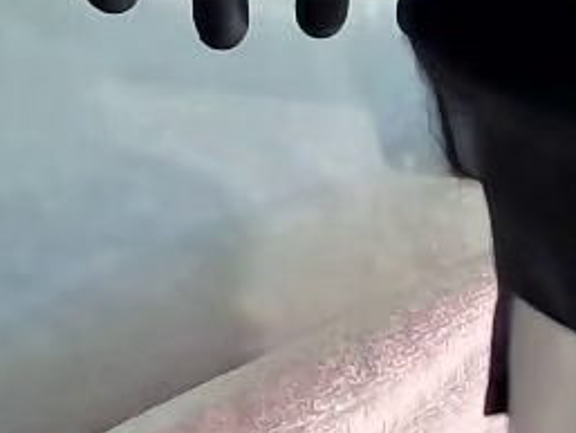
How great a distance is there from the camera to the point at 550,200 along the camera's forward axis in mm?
67

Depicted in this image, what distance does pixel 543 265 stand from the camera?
7.4 centimetres

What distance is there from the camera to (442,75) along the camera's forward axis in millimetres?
68

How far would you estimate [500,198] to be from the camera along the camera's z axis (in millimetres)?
74

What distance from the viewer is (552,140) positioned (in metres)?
0.062
